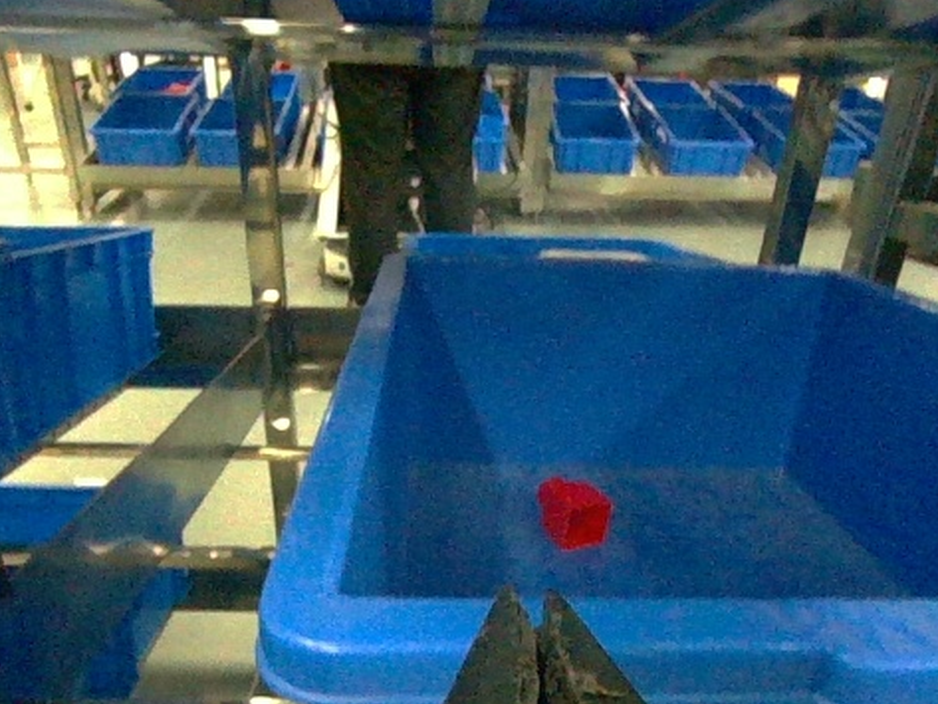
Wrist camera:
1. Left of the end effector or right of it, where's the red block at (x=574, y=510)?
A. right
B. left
A. right
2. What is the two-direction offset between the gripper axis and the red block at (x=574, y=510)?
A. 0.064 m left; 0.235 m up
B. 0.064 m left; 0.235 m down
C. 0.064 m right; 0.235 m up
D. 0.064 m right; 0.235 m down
D. 0.064 m right; 0.235 m down
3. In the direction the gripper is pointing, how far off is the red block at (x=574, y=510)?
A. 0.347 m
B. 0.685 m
A. 0.347 m
